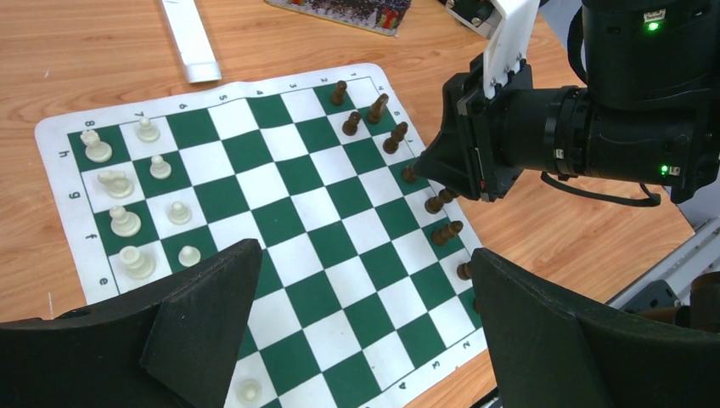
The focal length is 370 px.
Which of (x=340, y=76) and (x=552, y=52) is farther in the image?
(x=552, y=52)

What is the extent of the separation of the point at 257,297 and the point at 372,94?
25.4 centimetres

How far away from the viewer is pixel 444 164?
1.041ft

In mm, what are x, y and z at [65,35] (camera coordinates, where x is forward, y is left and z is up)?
(326, 271, 155)

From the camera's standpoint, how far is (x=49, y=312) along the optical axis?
0.815ft

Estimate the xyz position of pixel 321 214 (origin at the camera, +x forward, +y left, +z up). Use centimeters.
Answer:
(34.1, 4.2, -0.6)

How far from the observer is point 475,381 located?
1.082 feet

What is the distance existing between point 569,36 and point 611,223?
1.129 feet

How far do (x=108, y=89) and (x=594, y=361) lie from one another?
0.394 m

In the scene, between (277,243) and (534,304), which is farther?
(277,243)

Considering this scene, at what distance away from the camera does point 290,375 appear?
28.2 cm

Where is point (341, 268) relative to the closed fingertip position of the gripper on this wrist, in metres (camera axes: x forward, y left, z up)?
(0.179, 0.021, -0.035)

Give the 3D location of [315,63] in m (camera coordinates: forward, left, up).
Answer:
(0.410, 0.057, 0.162)

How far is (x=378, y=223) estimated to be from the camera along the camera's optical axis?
357 mm

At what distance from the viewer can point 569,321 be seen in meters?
0.077

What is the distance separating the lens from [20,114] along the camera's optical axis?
290mm

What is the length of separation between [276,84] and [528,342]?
0.356m

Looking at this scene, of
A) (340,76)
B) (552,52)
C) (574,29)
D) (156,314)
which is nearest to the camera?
(156,314)

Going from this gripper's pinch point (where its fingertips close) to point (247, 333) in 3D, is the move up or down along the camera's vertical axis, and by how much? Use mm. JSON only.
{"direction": "down", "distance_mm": 79}

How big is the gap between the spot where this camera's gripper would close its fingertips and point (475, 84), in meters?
0.163

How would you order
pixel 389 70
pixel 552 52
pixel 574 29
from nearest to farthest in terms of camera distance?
pixel 574 29 → pixel 389 70 → pixel 552 52

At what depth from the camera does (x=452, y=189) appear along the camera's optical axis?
0.319 meters

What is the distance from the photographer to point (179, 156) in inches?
12.53

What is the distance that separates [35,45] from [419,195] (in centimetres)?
37.3

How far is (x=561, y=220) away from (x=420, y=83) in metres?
0.240

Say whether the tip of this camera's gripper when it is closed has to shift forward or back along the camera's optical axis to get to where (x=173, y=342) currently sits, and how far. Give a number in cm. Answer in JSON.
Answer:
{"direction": "back", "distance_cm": 6.5}

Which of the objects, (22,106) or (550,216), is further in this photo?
(550,216)
